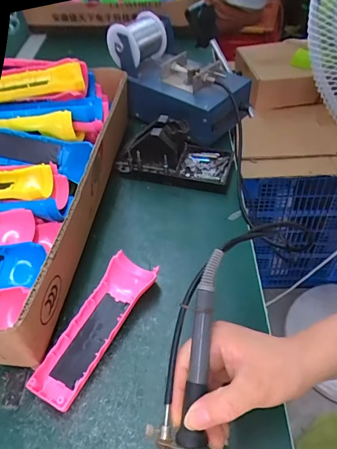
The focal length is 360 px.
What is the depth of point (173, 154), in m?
0.451
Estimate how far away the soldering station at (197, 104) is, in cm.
55.4
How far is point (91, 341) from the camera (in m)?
0.337
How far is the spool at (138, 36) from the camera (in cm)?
55.2
